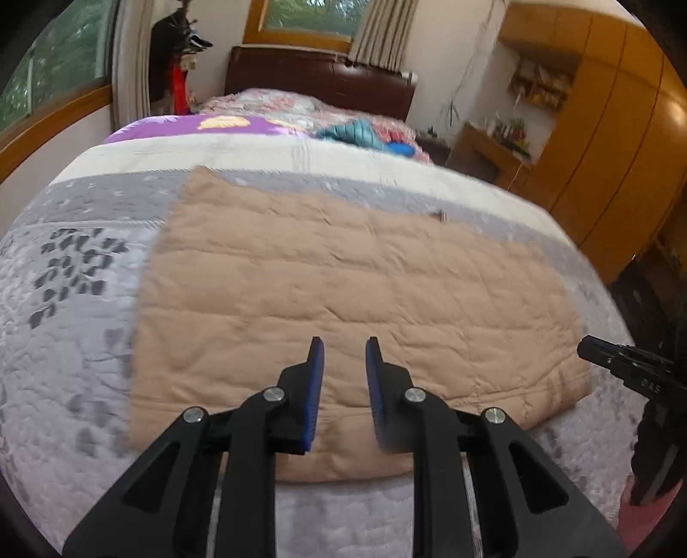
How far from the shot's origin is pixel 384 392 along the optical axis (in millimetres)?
87

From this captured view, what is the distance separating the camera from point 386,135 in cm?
138.7

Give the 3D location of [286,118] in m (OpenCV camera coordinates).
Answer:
(-0.424, -1.174, 1.575)

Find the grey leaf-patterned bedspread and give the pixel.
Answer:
(64, 344)

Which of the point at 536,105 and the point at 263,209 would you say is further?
the point at 536,105

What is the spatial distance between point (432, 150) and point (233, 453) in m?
2.775

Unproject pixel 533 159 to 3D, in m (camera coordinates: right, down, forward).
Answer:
(1.824, -1.206, 1.862)

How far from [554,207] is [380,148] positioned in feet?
4.455

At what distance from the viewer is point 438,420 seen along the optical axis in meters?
0.070

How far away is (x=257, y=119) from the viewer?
79.9cm

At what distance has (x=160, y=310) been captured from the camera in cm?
15.9

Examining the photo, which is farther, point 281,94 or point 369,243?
point 281,94

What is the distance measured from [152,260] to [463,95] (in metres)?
3.131

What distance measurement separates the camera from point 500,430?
0.205ft

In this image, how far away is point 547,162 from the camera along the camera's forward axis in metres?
1.394

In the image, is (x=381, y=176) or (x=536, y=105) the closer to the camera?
(x=381, y=176)

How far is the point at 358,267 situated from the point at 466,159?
282.0 centimetres

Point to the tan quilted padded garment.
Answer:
[343,274]

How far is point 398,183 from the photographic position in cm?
45.2
